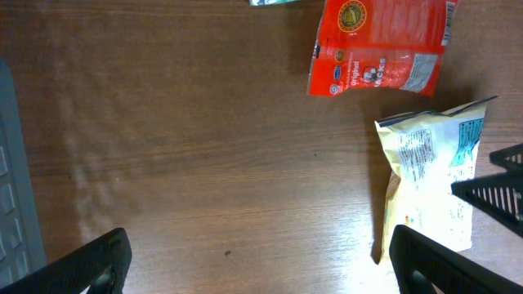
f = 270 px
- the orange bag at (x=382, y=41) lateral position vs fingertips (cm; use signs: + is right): 12.1
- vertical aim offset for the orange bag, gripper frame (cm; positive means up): 5.2
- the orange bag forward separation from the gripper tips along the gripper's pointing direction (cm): 21.6
